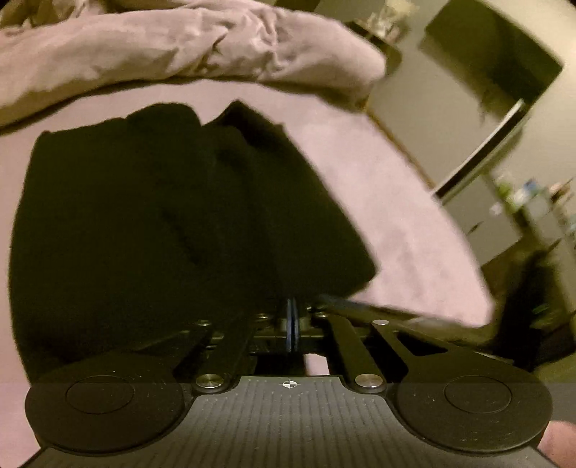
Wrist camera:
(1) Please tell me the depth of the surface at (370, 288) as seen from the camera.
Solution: 269 mm
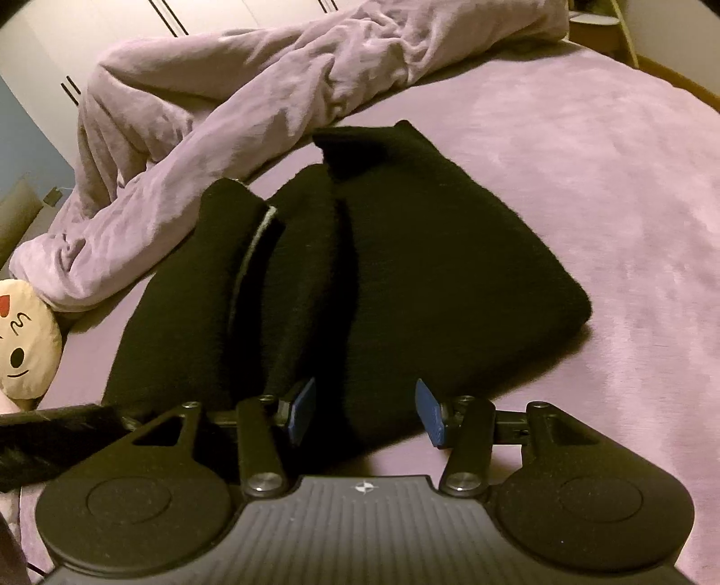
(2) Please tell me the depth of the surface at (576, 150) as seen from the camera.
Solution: 235 mm
